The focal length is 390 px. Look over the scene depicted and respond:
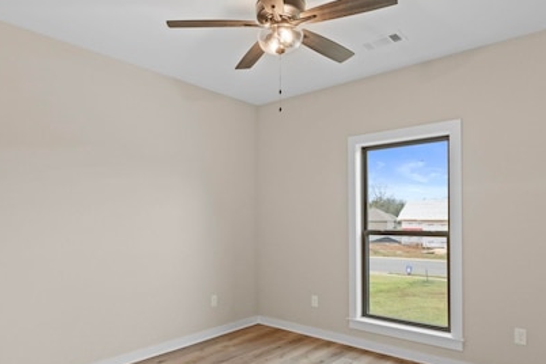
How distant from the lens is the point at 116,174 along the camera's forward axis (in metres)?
3.48

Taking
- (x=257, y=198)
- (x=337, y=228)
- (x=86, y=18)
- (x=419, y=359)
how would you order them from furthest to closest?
1. (x=257, y=198)
2. (x=337, y=228)
3. (x=419, y=359)
4. (x=86, y=18)

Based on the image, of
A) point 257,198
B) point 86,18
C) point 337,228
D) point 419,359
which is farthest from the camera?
point 257,198

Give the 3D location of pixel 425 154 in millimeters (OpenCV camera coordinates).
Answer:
(1485, -253, 3842)

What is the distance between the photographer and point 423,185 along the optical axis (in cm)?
384

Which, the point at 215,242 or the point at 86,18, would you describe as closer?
the point at 86,18

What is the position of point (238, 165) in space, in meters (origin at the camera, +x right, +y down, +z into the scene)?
(-0.42, -0.18, 4.70)

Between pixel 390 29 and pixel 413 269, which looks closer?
pixel 390 29

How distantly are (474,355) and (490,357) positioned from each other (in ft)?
0.40

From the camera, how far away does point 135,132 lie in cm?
367

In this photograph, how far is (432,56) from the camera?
355cm

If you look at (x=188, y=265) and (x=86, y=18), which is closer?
(x=86, y=18)

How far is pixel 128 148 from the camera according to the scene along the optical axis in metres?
3.60

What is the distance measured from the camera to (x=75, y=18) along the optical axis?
114 inches

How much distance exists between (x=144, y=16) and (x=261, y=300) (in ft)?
10.9

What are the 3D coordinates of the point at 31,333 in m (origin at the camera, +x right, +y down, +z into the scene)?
(-1.85, 1.16, 2.83)

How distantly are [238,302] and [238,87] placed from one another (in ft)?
8.06

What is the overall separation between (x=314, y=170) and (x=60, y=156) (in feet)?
8.21

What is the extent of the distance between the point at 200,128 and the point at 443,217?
264 cm

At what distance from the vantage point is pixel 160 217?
3815 mm

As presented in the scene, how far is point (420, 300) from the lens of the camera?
3837mm

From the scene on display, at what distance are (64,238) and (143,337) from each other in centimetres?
120

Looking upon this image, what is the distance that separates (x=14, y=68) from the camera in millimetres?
2943
